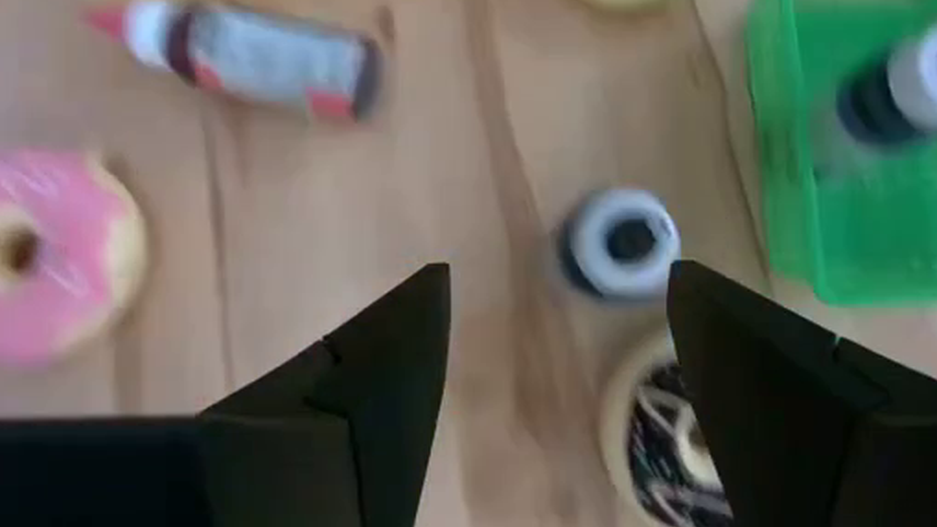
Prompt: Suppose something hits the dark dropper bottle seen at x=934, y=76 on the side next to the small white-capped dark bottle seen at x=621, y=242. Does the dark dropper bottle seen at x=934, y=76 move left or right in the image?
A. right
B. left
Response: A

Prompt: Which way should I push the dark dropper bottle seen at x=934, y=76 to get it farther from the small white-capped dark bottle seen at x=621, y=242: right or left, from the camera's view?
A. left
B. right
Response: B

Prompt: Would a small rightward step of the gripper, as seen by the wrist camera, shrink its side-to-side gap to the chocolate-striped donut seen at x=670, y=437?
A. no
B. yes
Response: B

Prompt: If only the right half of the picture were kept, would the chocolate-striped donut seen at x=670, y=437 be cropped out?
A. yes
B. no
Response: B

